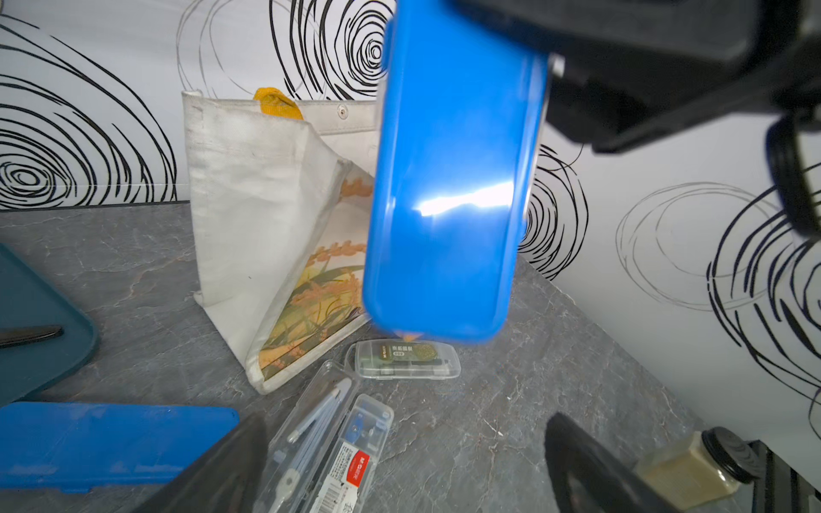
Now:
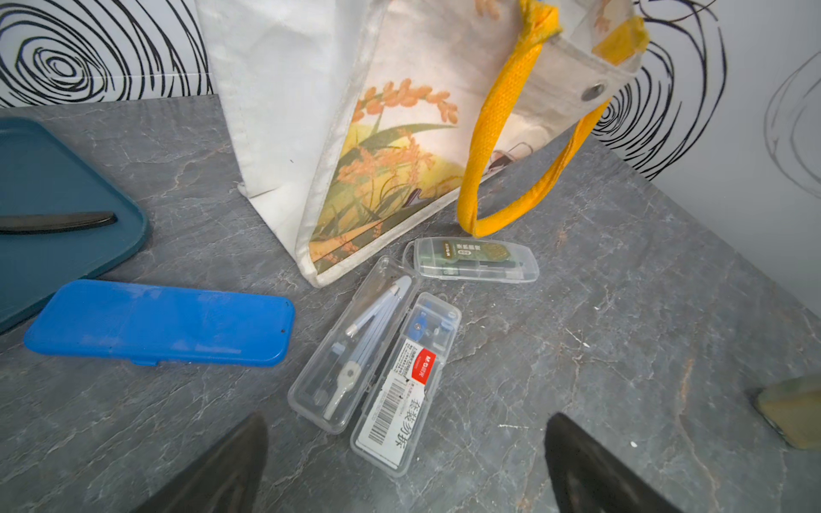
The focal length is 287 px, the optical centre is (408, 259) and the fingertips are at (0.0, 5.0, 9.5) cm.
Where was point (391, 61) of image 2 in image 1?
[337, 231]
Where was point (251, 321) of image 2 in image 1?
[195, 435]
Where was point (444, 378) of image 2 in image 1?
[376, 478]
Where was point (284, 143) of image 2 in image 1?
[245, 265]
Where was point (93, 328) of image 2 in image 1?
[23, 456]
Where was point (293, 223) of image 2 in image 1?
[246, 335]
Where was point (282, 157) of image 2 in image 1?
[241, 275]
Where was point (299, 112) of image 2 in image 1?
[262, 245]
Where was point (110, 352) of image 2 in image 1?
[40, 481]
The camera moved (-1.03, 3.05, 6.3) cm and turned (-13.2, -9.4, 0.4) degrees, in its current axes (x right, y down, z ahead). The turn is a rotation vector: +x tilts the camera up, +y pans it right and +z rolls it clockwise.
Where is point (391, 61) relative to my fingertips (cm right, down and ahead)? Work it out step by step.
Same point in image 1: (337, 231)
Lens distortion: small, but non-square pixels can throw off triangulation
Estimated depth ≈ 15.6 cm
Right of the camera ≈ -0.9 cm
Down from the camera ≈ -10.1 cm
From the fingertips = (right, down, depth) − fingertips = (-0.9, -10.1, 15.6) − (0.0, 5.0, 9.5) = (-0.9, -15.1, 6.1) cm
Would closing now pinch that exact spot? no
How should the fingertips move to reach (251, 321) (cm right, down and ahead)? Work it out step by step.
Same point in image 1: (195, 435)
Lens distortion: small, but non-square pixels can throw off triangulation
Estimated depth ≈ 21.4 cm
Right of the camera ≈ -11.7 cm
Down from the camera ≈ 4.3 cm
From the fingertips = (right, down, depth) − fingertips = (-11.7, 4.3, 21.4) − (0.0, 5.0, 9.5) = (-11.7, -0.7, 11.9) cm
Would closing now pinch that exact spot? no
